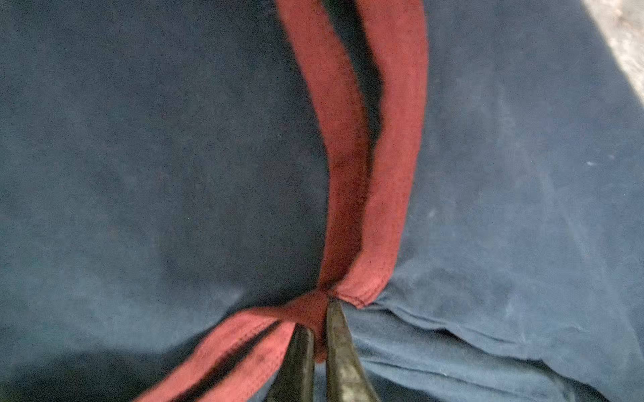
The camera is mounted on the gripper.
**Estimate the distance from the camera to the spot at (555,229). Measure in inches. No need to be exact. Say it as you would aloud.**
Four inches.

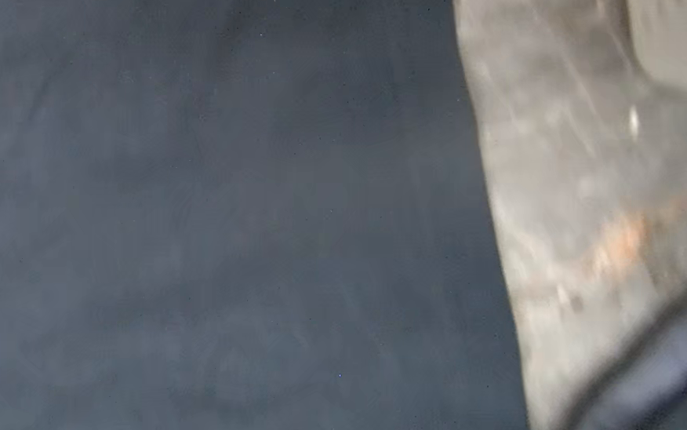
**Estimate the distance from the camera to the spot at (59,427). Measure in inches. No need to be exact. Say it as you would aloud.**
Eight inches.

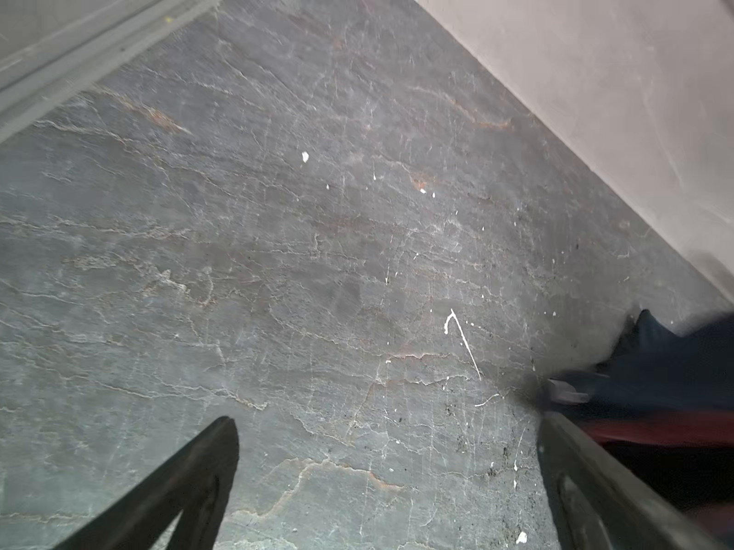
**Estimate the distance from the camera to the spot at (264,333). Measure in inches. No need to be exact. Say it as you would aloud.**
Ten inches.

